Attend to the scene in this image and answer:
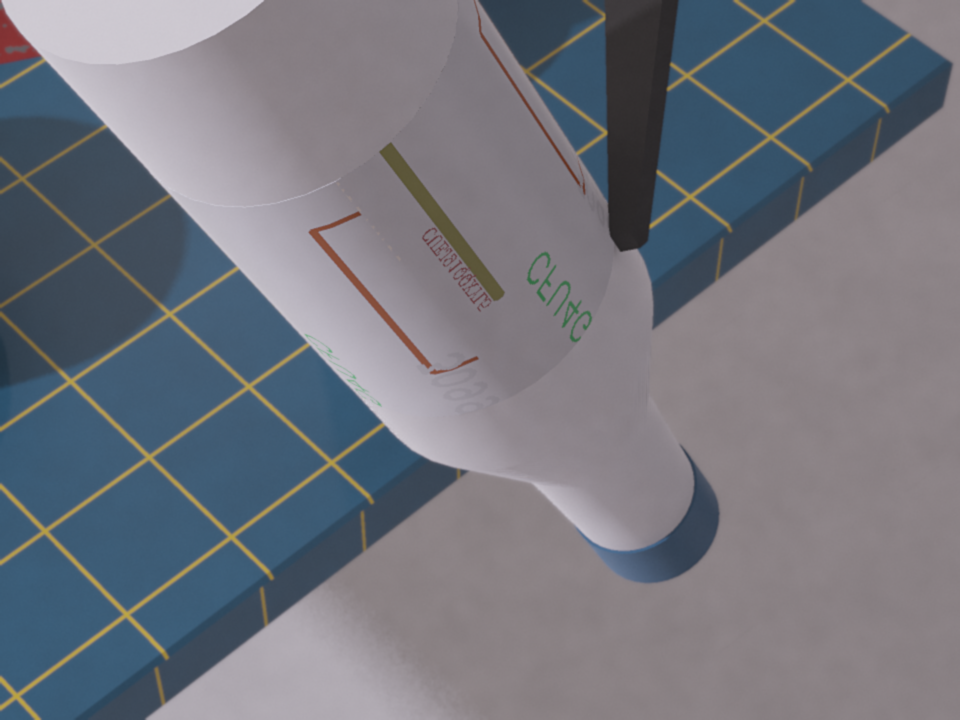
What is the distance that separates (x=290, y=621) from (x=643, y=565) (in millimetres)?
1125

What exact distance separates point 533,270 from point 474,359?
0.065 feet

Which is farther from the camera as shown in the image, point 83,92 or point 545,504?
point 545,504

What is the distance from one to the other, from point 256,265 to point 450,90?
0.05 m

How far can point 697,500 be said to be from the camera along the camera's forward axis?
0.52 m

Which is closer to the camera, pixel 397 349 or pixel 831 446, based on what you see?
pixel 397 349

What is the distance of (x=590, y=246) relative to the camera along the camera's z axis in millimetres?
422

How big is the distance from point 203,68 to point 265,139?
0.02 meters

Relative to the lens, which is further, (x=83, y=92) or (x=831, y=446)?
(x=831, y=446)

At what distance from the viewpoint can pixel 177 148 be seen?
0.36m

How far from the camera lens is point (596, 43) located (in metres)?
0.95

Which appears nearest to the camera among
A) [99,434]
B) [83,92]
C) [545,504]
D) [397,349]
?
[83,92]

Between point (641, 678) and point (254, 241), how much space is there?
4.099 ft

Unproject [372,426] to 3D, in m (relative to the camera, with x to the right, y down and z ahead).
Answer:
(-0.038, 0.024, 0.836)

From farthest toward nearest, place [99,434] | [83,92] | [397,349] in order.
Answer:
[99,434] → [397,349] → [83,92]

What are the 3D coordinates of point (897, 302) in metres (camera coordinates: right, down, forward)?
(0.318, -0.044, 1.799)

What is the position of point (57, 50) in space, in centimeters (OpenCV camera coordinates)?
(-6.2, -4.5, 34.5)

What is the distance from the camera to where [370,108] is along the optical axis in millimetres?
359

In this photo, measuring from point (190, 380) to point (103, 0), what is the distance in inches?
20.00

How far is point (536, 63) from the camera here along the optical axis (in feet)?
3.10

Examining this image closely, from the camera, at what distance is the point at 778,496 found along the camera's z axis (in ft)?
5.55

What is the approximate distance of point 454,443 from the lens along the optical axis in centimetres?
44.1

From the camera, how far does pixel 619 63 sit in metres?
0.45
